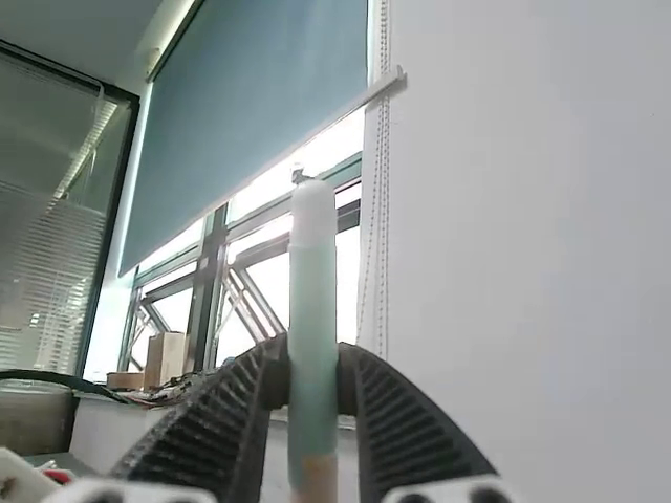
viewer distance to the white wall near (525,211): 24.1 inches
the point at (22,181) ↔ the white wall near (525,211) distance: 95.5 inches
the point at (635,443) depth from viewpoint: 17.8 inches
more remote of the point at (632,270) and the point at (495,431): the point at (495,431)
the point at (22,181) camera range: 88.7 inches
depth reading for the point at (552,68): 25.0 inches
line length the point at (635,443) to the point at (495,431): 6.1 inches
